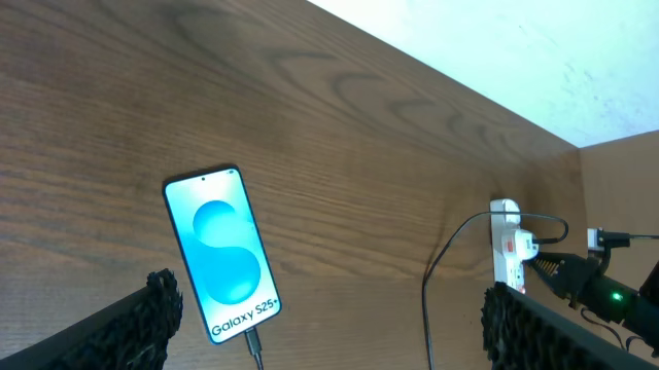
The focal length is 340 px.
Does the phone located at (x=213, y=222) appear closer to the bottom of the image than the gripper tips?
no
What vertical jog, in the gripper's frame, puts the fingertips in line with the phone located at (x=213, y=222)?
3.9 in down
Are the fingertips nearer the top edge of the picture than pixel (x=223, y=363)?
yes
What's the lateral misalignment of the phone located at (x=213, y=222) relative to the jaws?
4.4 in left
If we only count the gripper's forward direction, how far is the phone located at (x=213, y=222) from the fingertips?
roughly 7.9 in
